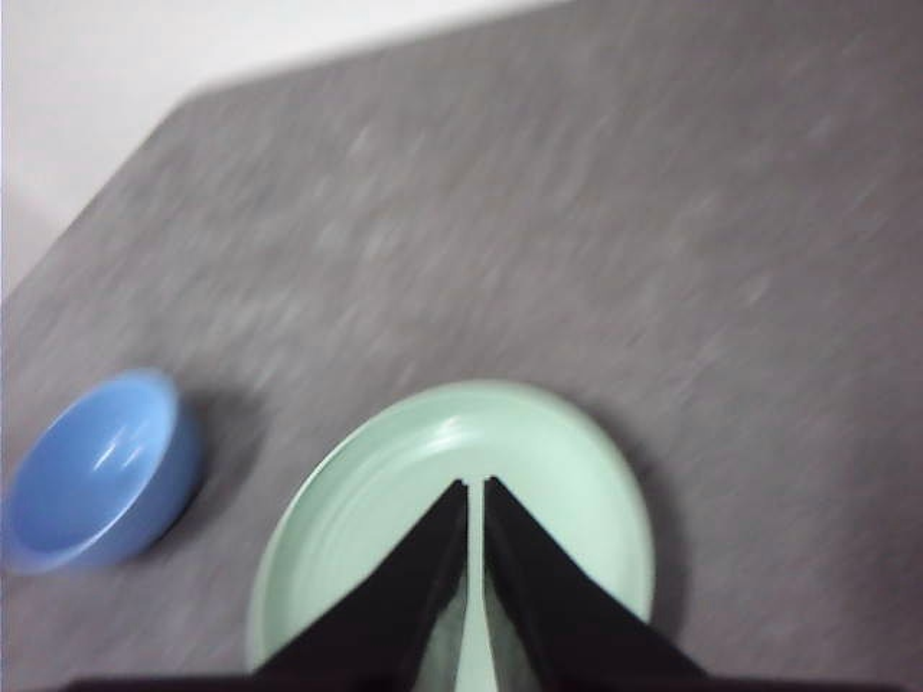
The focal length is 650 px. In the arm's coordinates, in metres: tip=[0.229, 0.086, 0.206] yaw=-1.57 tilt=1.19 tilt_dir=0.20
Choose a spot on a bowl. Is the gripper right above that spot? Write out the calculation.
Bowl: at (100, 470)
Where the gripper would land: below the image
Gap right in the image ≈ -0.368 m
Gap up in the image ≈ 0.194 m
Image right, in the arm's axes = (cos(yaw), sin(yaw)) = (cos(-1.57), sin(-1.57)) = (0.001, -1.000)
Image up, in the arm's axes = (-sin(yaw), cos(yaw)) = (1.000, 0.001)
Move = gap right · image right + gap up · image up = -0.368 · (0.001, -1.000) + 0.194 · (1.000, 0.001) = (0.194, 0.368) m
New position = tip + move = (0.229, 0.086) + (0.194, 0.368) = (0.423, 0.454) m
Length of the move = √(0.194² + 0.368²) = 0.416 m
Lined up (within 0.02 m)? 0.416 ≥ 0.02, so no
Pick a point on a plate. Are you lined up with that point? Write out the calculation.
Plate: at (390, 498)
Where the gripper would land: below the image
Gap right in the image ≈ -0.134 m
Gap up in the image ≈ 0.126 m
Image right, in the arm's axes = (cos(yaw), sin(yaw)) = (cos(-1.57), sin(-1.57)) = (0.001, -1.000)
Image up, in the arm's axes = (-sin(yaw), cos(yaw)) = (1.000, 0.001)
Move = gap right · image right + gap up · image up = -0.134 · (0.001, -1.000) + 0.126 · (1.000, 0.001) = (0.126, 0.134) m
New position = tip + move = (0.229, 0.086) + (0.126, 0.134) = (0.355, 0.220) m
Length of the move = √(0.126² + 0.134²) = 0.184 m
Lined up (within 0.02 m)? 0.184 ≥ 0.02, so no
